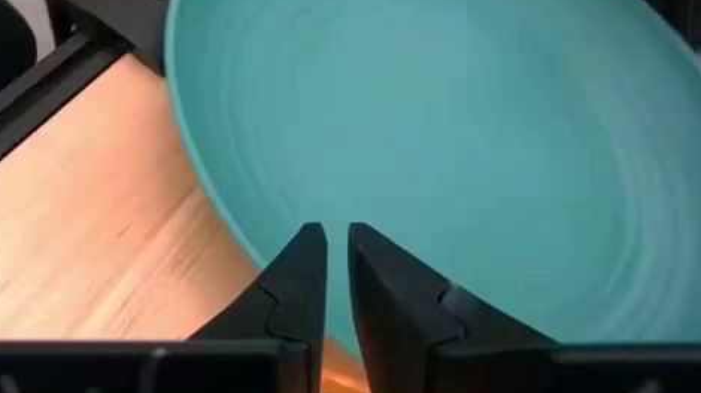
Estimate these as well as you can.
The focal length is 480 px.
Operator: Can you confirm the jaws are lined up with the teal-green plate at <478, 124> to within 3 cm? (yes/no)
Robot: No.
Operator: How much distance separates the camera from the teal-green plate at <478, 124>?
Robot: Approx. 21.9 cm.
